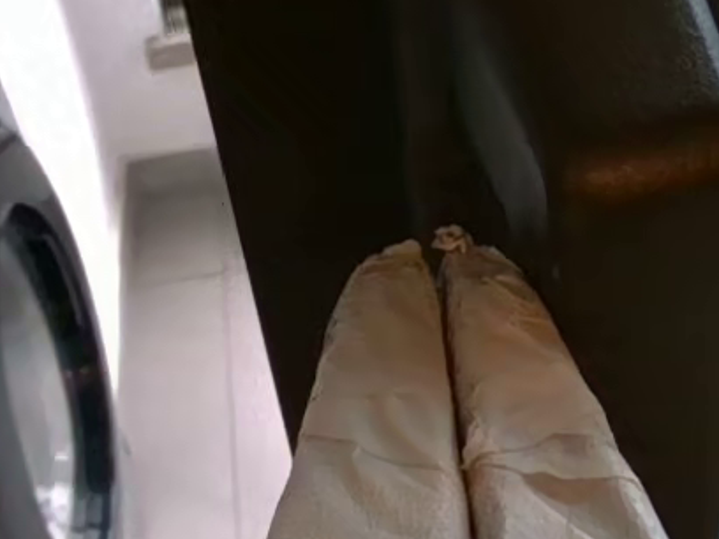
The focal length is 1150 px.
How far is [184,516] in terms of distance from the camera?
1463 millimetres

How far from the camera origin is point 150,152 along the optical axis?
200.0 cm

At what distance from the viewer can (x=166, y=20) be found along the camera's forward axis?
1.877 meters

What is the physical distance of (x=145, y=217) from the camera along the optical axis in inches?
77.50

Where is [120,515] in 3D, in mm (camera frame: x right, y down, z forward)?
(-245, 251, 1150)

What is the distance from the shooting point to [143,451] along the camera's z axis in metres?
1.558

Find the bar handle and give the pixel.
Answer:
(619, 101)

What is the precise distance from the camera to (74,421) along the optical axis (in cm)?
114.8

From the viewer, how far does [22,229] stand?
3.513 feet

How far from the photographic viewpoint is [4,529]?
800 millimetres
